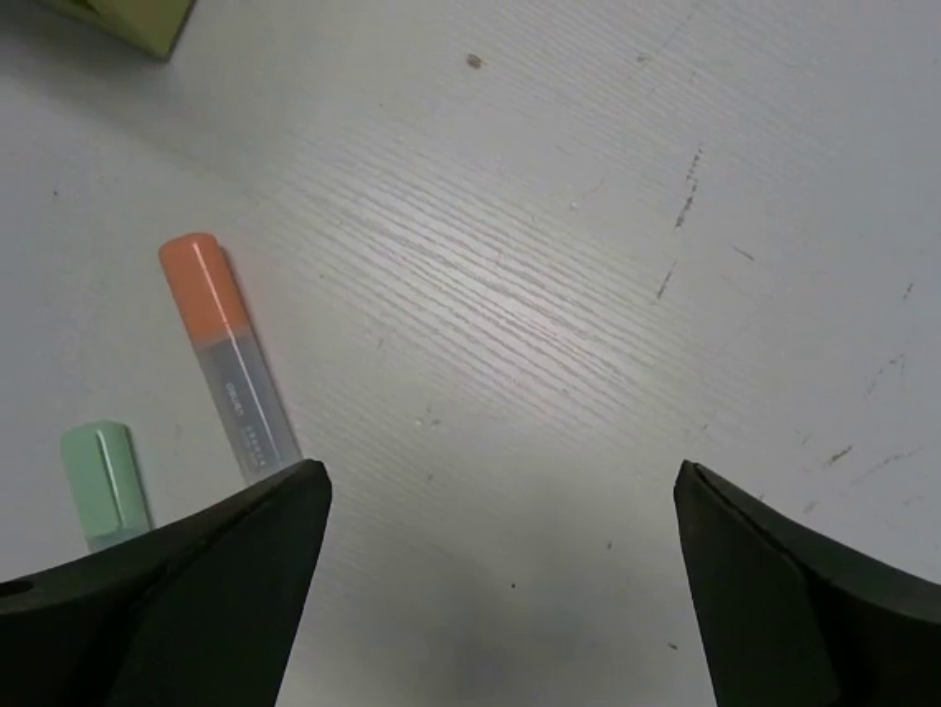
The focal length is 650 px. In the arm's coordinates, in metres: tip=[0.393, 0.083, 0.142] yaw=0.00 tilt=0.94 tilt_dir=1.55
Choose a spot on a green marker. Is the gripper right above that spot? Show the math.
Green marker: pixel (96, 450)
Where the gripper would land: (503, 461)
Offset right in the picture ≈ -0.164 m
Offset up in the picture ≈ 0.003 m
Picture right, in the arm's axes = (cos(yaw), sin(yaw)) = (cos(0.00), sin(0.00)) = (1.000, 0.000)
Picture up, in the arm's axes = (-sin(yaw), cos(yaw)) = (0.000, 1.000)
Move = offset right · picture right + offset up · picture up = -0.164 · (1.000, 0.000) + 0.003 · (0.000, 1.000) = (-0.164, 0.003) m
New position = tip + move = (0.393, 0.083) + (-0.164, 0.003) = (0.229, 0.086) m
Distance to move = √((-0.164)² + 0.003²) = 0.164 m
Lined up (within 0.02 m)? 0.164 ≥ 0.02, so no
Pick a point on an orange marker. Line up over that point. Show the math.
Orange marker: pixel (195, 268)
Where the gripper would land: (503, 461)
Offset right in the picture ≈ -0.125 m
Offset up in the picture ≈ 0.076 m
Picture right, in the arm's axes = (cos(yaw), sin(yaw)) = (cos(0.00), sin(0.00)) = (1.000, 0.000)
Picture up, in the arm's axes = (-sin(yaw), cos(yaw)) = (0.000, 1.000)
Move = offset right · picture right + offset up · picture up = -0.125 · (1.000, 0.000) + 0.076 · (0.000, 1.000) = (-0.125, 0.076) m
New position = tip + move = (0.393, 0.083) + (-0.125, 0.076) = (0.268, 0.159) m
Distance to move = √((-0.125)² + 0.076²) = 0.146 m
Already lined up (within 0.02 m)? 0.146 ≥ 0.02, so no
